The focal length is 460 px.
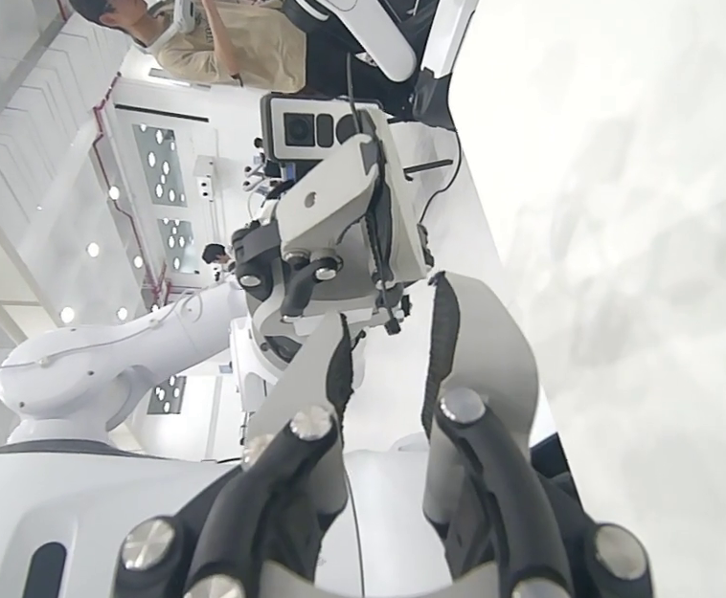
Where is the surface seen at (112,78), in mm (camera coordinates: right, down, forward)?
(-2681, -2400, 5012)

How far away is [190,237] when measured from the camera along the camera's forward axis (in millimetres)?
5818

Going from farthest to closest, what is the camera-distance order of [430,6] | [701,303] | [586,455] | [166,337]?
[430,6] > [166,337] > [586,455] > [701,303]

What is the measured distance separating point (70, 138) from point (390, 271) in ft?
18.685

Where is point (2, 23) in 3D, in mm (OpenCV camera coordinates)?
(-3246, -2502, 4255)

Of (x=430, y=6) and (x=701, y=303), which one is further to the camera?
(x=430, y=6)

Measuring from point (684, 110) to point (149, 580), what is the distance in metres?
0.275

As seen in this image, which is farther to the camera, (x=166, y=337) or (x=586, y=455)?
(x=166, y=337)

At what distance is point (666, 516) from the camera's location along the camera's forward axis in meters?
0.196

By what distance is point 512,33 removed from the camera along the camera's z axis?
0.377 metres

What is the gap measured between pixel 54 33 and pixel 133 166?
1.391 metres

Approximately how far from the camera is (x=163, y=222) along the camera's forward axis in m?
5.756

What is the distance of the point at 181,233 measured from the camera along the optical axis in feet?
19.050

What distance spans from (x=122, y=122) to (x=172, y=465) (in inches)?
228.48

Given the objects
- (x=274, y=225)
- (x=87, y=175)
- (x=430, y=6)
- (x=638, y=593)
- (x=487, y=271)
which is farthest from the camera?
(x=87, y=175)

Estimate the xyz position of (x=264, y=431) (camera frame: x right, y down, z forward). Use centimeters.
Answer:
(-1.9, 2.8, 9.0)

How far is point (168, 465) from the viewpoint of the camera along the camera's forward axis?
1.534 ft

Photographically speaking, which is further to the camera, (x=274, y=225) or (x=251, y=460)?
(x=274, y=225)

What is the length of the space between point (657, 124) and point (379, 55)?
158.9 centimetres

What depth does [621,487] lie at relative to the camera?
0.224 m

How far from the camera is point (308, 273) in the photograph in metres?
0.162

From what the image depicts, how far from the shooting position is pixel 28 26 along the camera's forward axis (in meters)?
4.506

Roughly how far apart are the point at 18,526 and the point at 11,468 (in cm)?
7.2
